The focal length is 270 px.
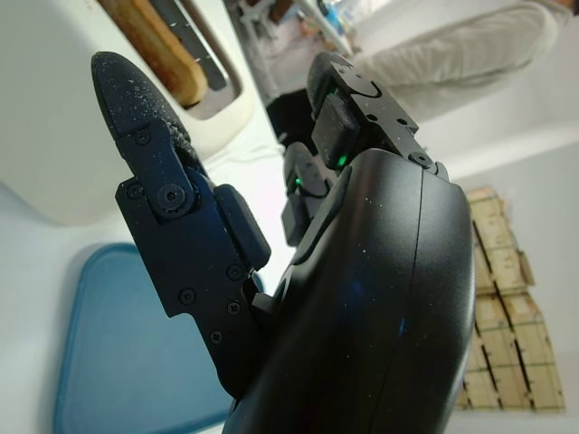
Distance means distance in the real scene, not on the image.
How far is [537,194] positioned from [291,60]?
239.8 centimetres

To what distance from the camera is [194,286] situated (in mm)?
70

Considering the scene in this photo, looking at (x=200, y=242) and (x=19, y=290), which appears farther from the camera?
(x=19, y=290)

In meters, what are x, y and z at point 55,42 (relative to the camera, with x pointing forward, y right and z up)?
(0.116, -0.099, 0.075)

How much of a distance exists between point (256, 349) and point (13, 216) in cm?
22.6

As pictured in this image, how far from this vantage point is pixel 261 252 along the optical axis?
7.5 centimetres

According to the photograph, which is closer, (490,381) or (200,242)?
(200,242)

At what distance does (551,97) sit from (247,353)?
349.1 centimetres

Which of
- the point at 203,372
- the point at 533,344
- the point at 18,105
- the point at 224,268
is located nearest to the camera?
the point at 224,268

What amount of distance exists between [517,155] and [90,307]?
318.4cm

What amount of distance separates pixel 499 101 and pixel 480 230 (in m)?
1.302

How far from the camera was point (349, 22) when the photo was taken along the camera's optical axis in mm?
1839

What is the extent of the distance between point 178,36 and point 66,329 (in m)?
0.218

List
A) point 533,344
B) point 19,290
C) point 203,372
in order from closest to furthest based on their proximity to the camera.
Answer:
point 19,290
point 203,372
point 533,344

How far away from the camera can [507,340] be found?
209.7 cm

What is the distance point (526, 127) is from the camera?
2.465m

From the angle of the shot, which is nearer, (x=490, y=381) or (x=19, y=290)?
(x=19, y=290)

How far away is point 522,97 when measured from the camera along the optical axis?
2.475 meters

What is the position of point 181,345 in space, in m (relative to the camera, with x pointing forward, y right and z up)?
(0.261, -0.095, -0.128)

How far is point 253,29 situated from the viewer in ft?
7.249

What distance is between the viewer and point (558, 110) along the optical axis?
2.292 m

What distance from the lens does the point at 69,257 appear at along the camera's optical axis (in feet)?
0.698

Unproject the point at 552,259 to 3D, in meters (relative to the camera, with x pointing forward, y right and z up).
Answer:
(2.140, 2.201, -0.384)
